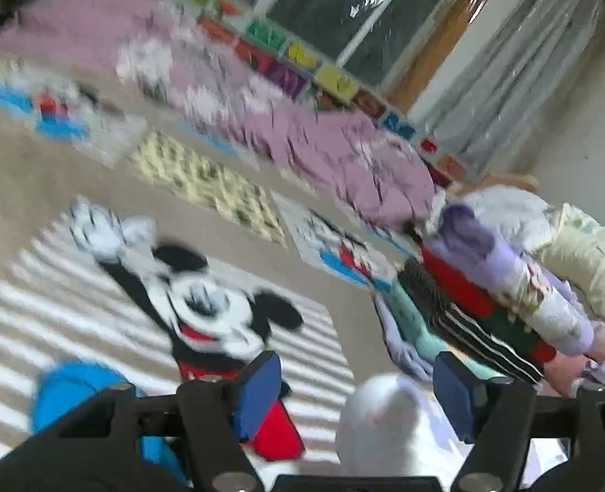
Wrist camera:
closer: point [559, 128] or point [188, 197]: point [188, 197]
range to point [312, 365] (m): 0.36
3D dist point [312, 365] to point [188, 197] (m): 0.33
range offset point [592, 54] behind point [148, 325] (m): 1.42
point [367, 180] z-depth (m): 1.44
estimated depth of point [280, 154] (m): 1.31
